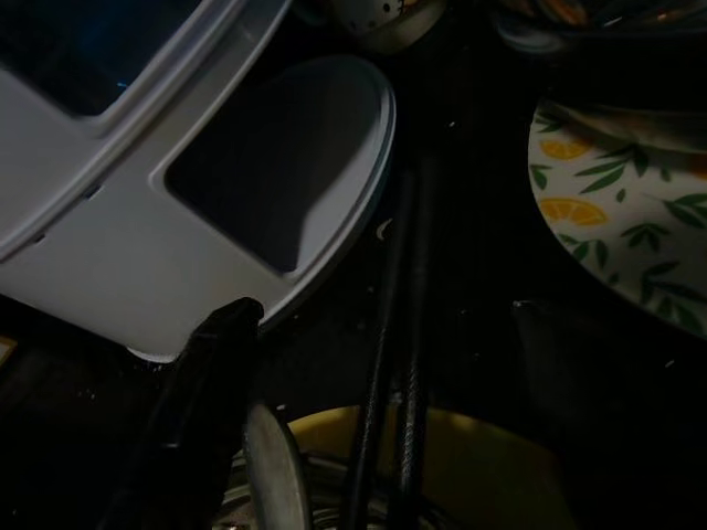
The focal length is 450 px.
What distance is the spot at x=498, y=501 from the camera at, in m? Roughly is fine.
0.12 meters.
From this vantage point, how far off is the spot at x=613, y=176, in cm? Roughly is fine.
Estimated at 16 centimeters.
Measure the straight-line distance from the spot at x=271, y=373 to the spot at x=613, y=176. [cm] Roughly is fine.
They're about 17 centimeters apart.
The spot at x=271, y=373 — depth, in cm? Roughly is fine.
About 21 centimeters.
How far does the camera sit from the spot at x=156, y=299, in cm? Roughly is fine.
I'd say 20 centimeters.
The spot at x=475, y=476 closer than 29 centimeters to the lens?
yes
